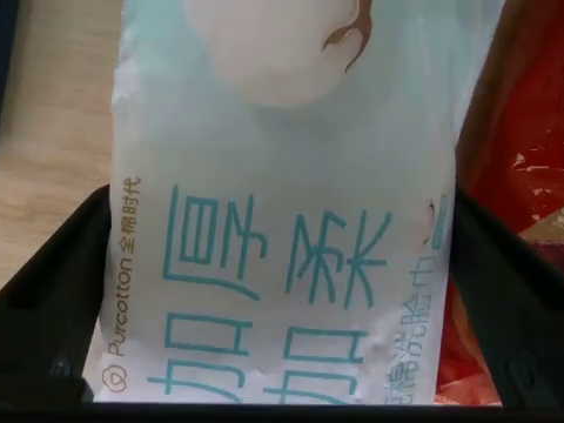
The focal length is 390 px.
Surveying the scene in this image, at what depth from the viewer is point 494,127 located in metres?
0.132

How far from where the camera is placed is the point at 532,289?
0.274 feet

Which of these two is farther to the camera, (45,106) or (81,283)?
(45,106)

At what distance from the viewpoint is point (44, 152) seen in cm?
14.6

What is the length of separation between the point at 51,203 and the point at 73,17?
0.241ft

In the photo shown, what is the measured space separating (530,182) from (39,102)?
17.4 centimetres

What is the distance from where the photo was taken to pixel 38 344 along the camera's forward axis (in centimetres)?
6.5

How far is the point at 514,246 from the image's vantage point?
0.306ft

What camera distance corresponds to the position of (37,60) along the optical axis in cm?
14.1

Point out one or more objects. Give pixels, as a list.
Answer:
- tissue pack (276, 235)

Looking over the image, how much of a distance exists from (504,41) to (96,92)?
15.2cm

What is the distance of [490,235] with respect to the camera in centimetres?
9.7

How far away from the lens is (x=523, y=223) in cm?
11.9

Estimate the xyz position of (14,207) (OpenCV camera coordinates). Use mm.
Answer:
(-109, -2, 148)

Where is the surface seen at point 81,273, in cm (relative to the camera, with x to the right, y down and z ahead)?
(-4.5, 1.4, 8.3)

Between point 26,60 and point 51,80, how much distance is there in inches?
0.46

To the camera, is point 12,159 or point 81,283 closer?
point 81,283

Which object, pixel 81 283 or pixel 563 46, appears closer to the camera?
pixel 81 283
